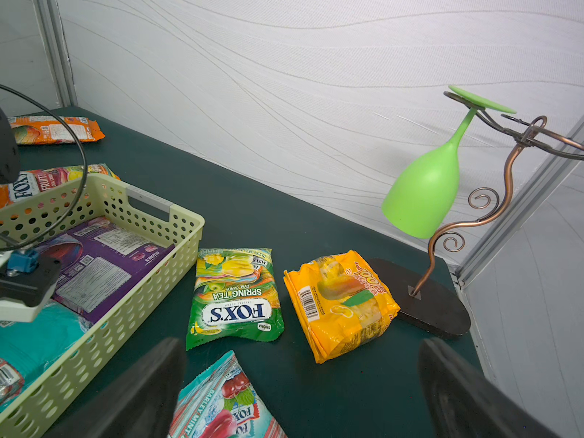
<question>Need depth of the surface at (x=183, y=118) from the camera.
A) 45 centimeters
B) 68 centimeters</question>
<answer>B) 68 centimeters</answer>
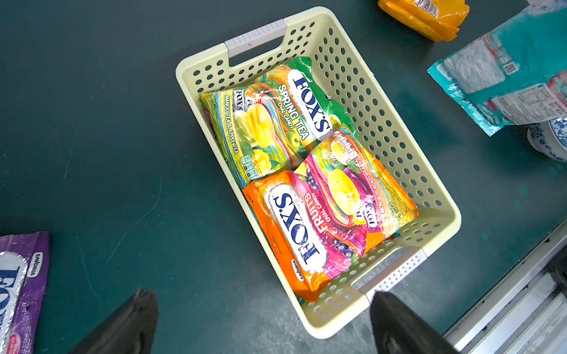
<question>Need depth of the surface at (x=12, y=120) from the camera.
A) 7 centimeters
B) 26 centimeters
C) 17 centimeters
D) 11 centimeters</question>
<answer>B) 26 centimeters</answer>
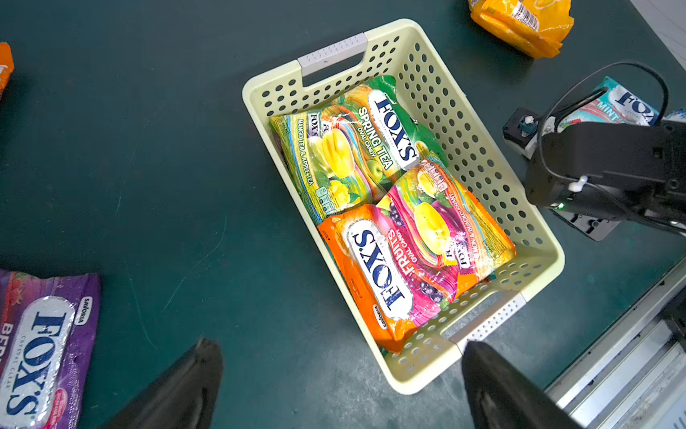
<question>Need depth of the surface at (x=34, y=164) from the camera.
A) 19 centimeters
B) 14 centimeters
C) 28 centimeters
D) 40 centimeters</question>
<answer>C) 28 centimeters</answer>
